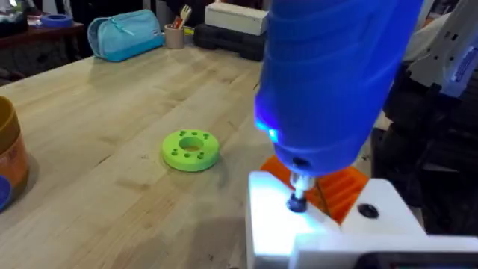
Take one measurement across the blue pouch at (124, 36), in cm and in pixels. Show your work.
Physical span ≈ 20.9 cm
Edges: (89, 43), (161, 29)
Span in the image = √((161 − 89)² + (43 − 29)²) = 73 px
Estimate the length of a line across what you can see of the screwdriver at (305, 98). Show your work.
Physical span ≈ 4.3 cm
Edges: (258, 91), (381, 109)
Span in the image = √((381 − 258)² + (109 − 91)²) = 124 px
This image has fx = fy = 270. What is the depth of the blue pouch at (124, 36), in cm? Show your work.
Depth = focal length × physical span / span in the image = 270 × 20.9 / 73 = 77.3 cm
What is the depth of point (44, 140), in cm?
42.5
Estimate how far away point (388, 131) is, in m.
0.442
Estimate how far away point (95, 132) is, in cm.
45.8
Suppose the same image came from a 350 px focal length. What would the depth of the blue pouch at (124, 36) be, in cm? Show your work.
Depth = focal length × physical span / span in the image = 350 × 20.9 / 73 = 100.2 cm
